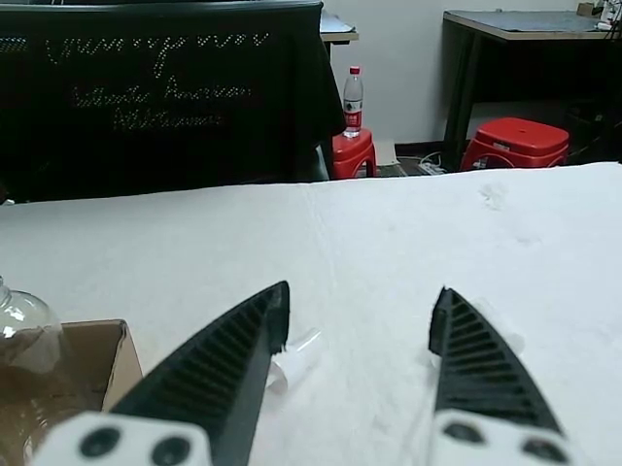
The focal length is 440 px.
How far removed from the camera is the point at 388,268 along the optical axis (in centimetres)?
40.8

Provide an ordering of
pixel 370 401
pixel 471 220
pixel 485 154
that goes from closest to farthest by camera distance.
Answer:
1. pixel 370 401
2. pixel 471 220
3. pixel 485 154

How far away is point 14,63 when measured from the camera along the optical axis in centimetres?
54.1

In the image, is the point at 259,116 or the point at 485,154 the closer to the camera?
the point at 259,116

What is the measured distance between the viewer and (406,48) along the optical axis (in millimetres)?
1988

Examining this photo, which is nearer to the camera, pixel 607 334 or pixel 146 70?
pixel 607 334

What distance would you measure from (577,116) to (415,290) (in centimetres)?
194.3

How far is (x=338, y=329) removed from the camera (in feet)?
1.127

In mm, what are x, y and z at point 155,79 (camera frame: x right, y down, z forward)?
(-218, -206, 587)

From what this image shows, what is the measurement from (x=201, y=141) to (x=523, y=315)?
49.5 cm

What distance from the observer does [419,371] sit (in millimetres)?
313

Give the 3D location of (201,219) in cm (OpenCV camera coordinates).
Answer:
(-12.8, -1.5, 47.7)

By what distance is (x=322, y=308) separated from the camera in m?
0.362

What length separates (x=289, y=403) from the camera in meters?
0.290

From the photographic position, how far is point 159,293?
14.88 inches

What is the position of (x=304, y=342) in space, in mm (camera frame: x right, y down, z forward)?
(-11, 81, 326)

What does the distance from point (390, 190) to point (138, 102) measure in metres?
0.362

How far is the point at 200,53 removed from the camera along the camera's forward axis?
58.1cm

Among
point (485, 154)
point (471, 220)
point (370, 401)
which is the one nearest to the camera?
point (370, 401)

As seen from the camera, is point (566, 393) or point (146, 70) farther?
point (146, 70)

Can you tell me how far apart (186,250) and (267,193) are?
0.137 meters

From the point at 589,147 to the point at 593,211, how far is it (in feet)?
5.289

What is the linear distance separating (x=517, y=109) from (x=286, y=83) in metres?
1.745
